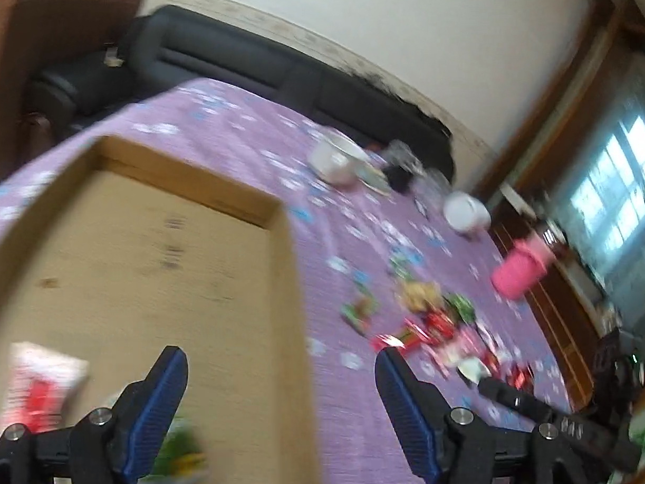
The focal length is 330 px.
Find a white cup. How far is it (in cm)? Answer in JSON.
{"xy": [336, 159], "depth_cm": 45.4}
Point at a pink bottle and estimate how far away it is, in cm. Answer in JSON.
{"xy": [529, 258], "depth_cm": 49.3}
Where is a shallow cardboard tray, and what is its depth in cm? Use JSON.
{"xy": [142, 252], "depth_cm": 23.1}
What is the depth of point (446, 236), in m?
0.608
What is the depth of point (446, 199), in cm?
66.4
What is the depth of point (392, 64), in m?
1.427
